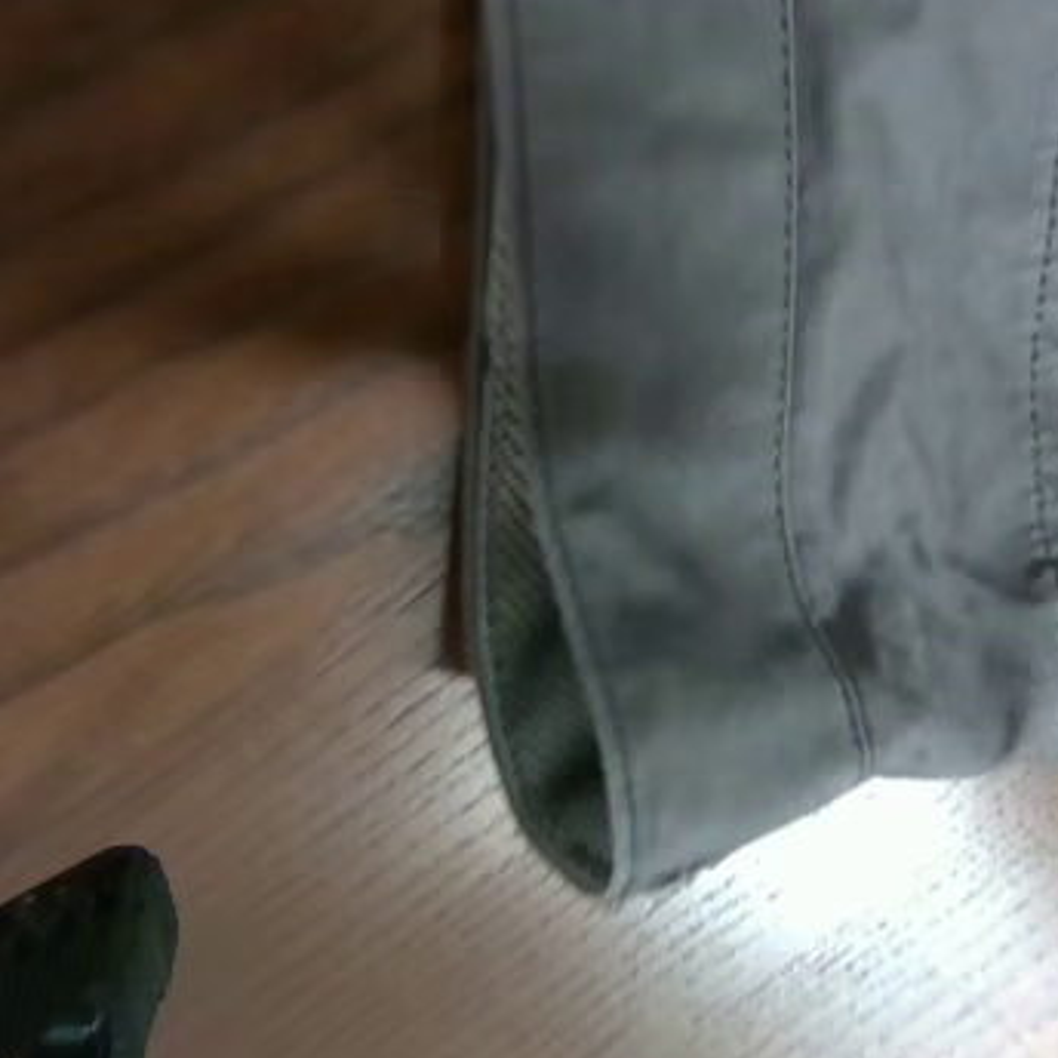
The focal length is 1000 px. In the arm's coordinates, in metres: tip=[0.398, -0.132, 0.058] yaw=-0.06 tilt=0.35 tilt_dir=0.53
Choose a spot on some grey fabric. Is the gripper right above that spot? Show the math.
Grey fabric: at (1050, 309)
Spot straight below the gripper: (525, 667)
Offset right in the picture: about 0.086 m
Offset up in the picture: about 0.053 m
Picture right, in the arm's axes = (cos(yaw), sin(yaw)) = (cos(-0.06), sin(-0.06)) = (0.998, -0.060)
Picture up, in the arm's axes = (-sin(yaw), cos(yaw)) = (0.060, 0.998)
Move = offset right * picture right + offset up * picture up = 0.086 * (0.998, -0.060) + 0.053 * (0.060, 0.998) = (0.089, 0.048) m
Goal = tip + move = (0.398, -0.132) + (0.089, 0.048) = (0.487, -0.084) m
Length of the move = sqrt(0.089^2 + 0.048^2) = 0.101 m
Lined up (within 0.02 m)? 0.101 >= 0.02, so no
